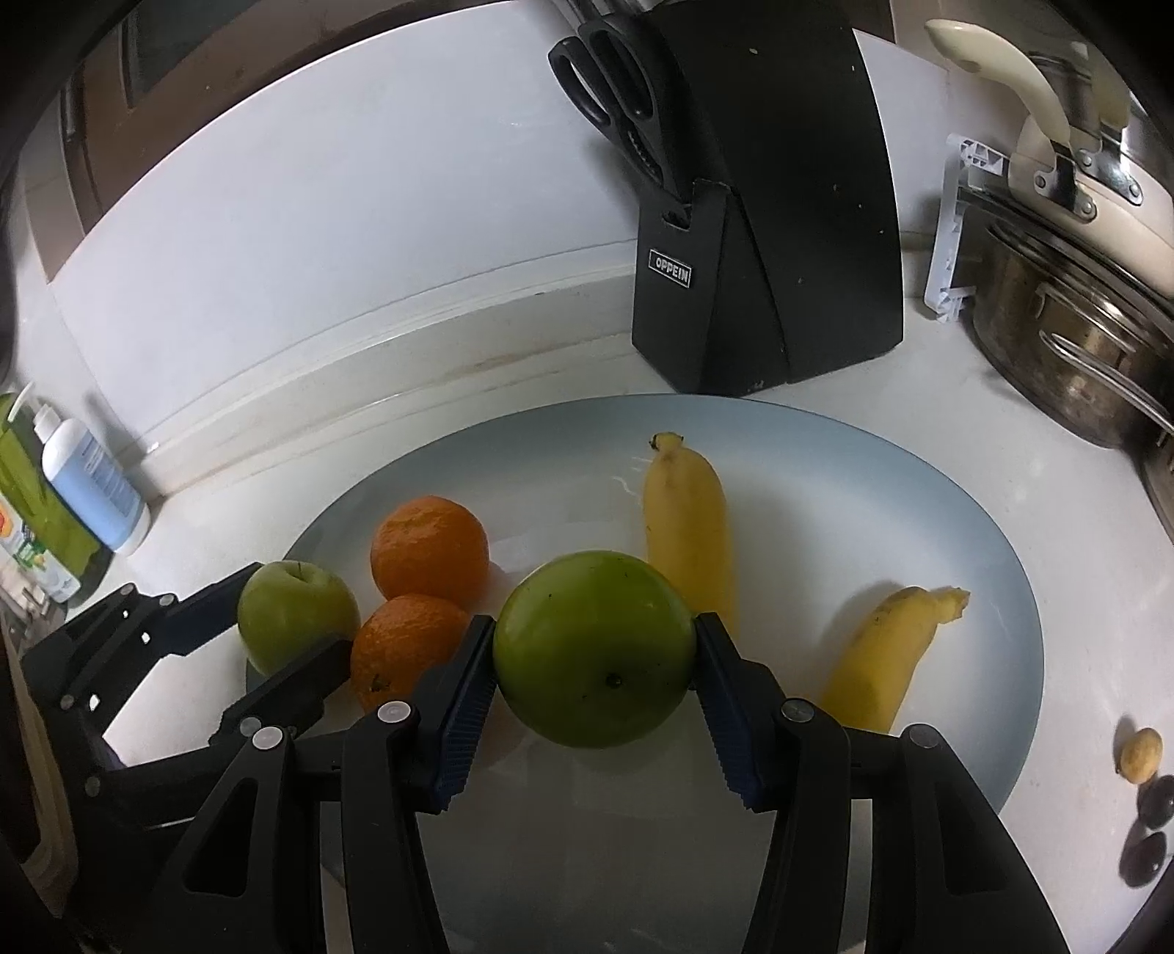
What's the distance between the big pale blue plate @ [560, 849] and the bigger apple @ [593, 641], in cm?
approx. 7.4 centimetres

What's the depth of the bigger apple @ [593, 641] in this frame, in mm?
approx. 94 millimetres

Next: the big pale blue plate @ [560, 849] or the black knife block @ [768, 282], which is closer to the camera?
the big pale blue plate

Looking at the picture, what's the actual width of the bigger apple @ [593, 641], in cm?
approx. 4.7 centimetres

